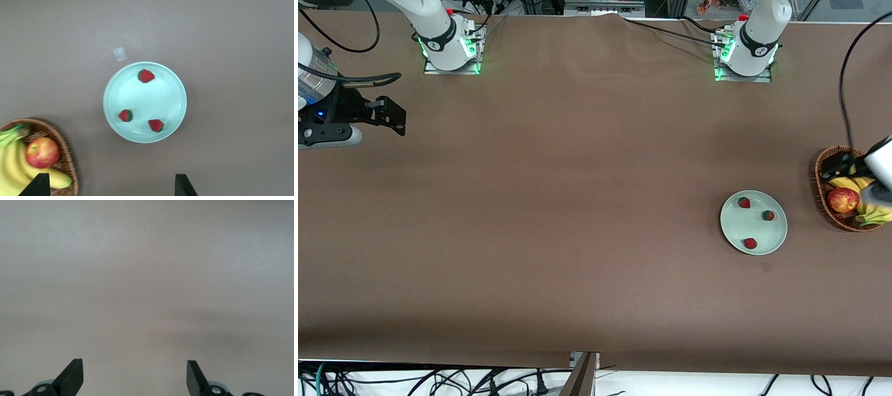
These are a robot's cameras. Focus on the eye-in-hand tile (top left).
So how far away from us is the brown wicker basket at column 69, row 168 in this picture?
About 54.4 cm.
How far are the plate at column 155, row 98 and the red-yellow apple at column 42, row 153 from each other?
That's roughly 29.4 cm.
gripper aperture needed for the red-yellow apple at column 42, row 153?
The red-yellow apple at column 42, row 153: about 7.8 cm.
